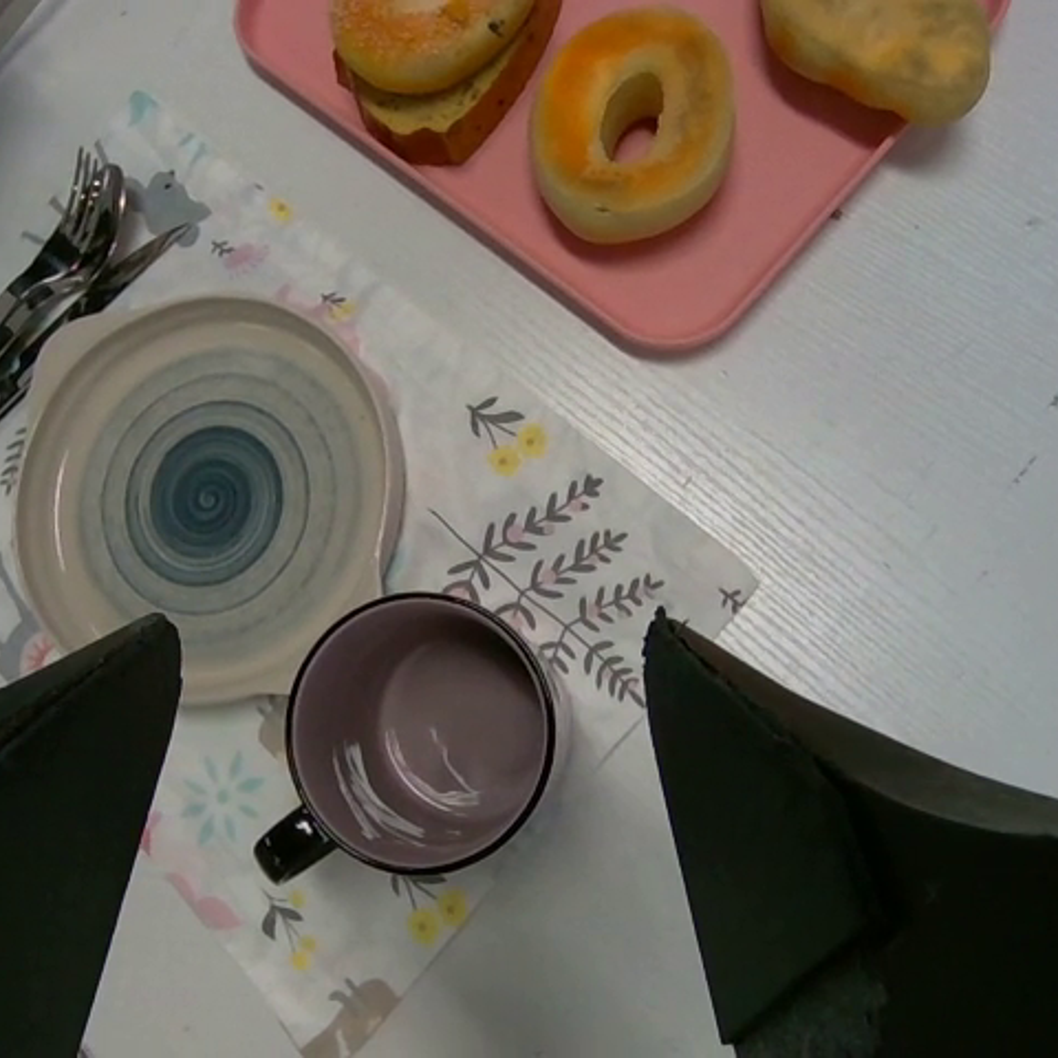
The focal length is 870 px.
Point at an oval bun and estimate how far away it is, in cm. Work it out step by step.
Location: (878, 45)
Edges: (783, 63), (990, 63)
Apparent size = 990 - 783 = 207 px
Physical size ≈ 7.5 cm
Depth = focal length * physical size / apparent size = 870 * 7.5 / 207 = 31.5 cm
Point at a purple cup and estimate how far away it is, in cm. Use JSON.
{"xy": [311, 684], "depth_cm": 29.2}
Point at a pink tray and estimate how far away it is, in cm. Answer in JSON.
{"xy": [713, 287], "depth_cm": 36.2}
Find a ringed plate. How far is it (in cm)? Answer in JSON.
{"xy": [73, 441], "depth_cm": 41.4}
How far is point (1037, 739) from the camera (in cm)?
30.9
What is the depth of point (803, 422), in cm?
34.7
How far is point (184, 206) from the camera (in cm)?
43.5
